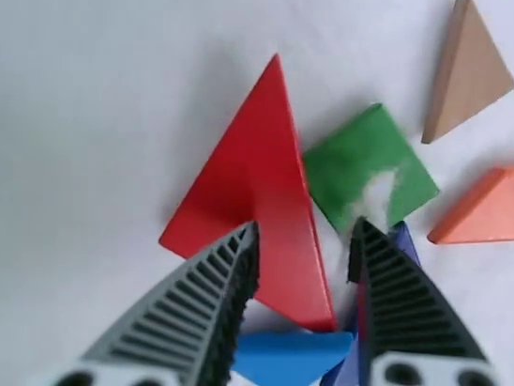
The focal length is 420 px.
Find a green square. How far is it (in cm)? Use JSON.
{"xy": [358, 161], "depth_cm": 13.3}
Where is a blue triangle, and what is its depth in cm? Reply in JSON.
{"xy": [287, 356], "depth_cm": 13.5}
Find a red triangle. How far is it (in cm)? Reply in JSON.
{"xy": [255, 178], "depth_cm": 12.5}
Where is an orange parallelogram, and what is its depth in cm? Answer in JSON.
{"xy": [512, 206], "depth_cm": 14.1}
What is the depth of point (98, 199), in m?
0.134
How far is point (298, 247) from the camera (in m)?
0.130
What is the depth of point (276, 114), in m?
0.118
